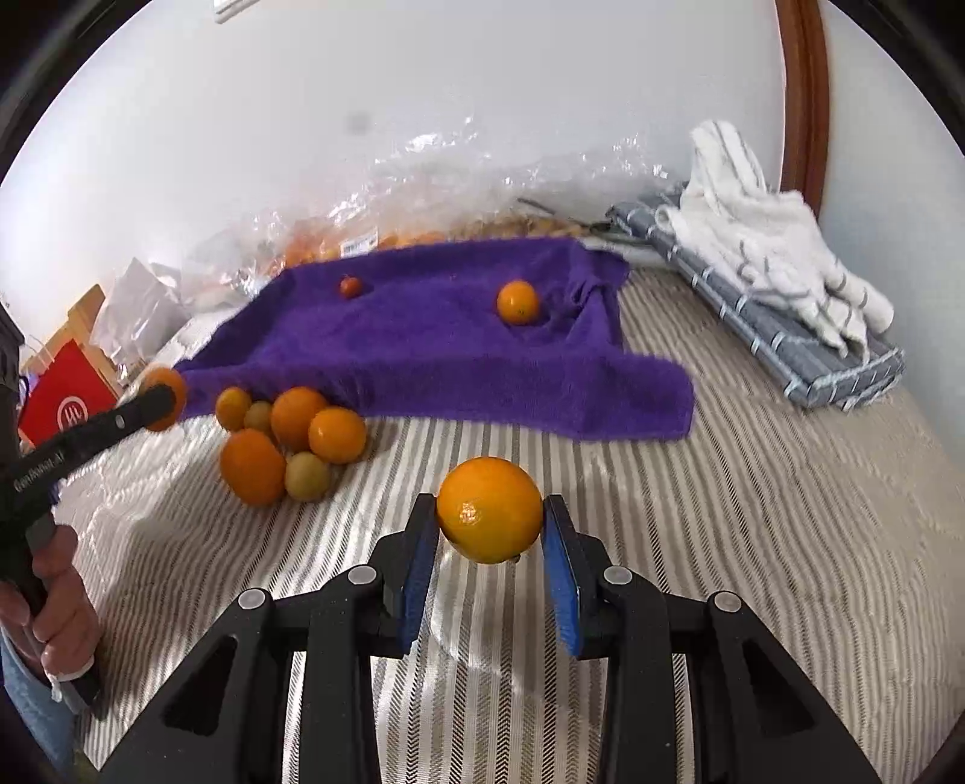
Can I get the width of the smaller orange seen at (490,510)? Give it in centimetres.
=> approx. 3.1 cm
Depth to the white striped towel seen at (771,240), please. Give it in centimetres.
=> approx. 20.9 cm
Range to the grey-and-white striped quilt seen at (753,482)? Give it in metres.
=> approx. 0.154 m
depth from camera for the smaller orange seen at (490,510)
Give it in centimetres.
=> approx. 10.0 cm
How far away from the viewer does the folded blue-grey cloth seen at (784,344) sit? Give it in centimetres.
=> approx. 18.9 cm
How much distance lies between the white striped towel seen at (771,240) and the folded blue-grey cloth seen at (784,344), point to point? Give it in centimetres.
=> approx. 9.6 cm
